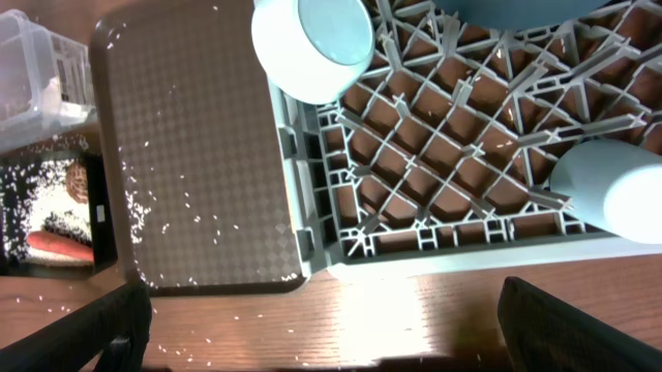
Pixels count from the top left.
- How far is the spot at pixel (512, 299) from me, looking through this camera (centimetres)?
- roughly 8.5 centimetres
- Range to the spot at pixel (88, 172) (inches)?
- roughly 19.0 inches
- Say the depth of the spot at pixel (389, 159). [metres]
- roughly 0.367 metres
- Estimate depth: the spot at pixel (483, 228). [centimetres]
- roughly 34.1 centimetres
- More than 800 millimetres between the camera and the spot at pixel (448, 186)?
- no
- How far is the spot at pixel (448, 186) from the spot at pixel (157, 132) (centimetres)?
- roughly 38.9 centimetres
